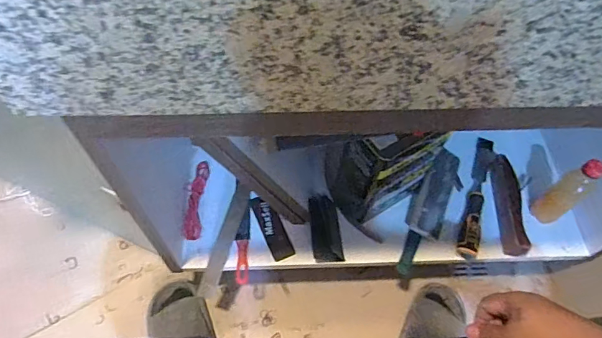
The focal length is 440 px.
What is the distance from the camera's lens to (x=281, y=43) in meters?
0.292

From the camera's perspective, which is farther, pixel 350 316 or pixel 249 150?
pixel 350 316

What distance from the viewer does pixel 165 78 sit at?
31.7 centimetres

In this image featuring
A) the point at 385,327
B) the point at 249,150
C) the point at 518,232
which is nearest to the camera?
the point at 249,150

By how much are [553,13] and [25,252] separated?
1069 millimetres

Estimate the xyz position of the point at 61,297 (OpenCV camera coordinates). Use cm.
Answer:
(-50.5, 27.2, 93.3)

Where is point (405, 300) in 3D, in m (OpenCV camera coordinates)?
(0.222, 0.281, 0.946)

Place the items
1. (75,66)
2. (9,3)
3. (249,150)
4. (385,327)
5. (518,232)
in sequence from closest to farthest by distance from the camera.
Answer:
(9,3)
(75,66)
(249,150)
(518,232)
(385,327)

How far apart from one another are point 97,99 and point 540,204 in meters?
0.831

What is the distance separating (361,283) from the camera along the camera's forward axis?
3.158 ft

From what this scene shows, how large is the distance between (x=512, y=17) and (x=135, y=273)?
0.905 metres

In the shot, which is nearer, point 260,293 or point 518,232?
point 518,232

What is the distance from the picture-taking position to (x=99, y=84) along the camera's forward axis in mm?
320

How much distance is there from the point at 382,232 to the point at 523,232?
0.257 m

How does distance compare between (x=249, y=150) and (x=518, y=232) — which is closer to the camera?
(x=249, y=150)

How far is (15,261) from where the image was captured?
3.152 ft

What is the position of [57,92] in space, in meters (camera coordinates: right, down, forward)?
(-0.178, -0.056, 0.324)

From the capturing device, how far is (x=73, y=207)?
3.310 feet

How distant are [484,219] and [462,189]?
7.7cm

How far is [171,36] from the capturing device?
283mm

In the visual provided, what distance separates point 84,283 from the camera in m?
0.950

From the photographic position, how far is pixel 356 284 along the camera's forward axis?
961mm

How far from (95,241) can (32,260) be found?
13.6cm
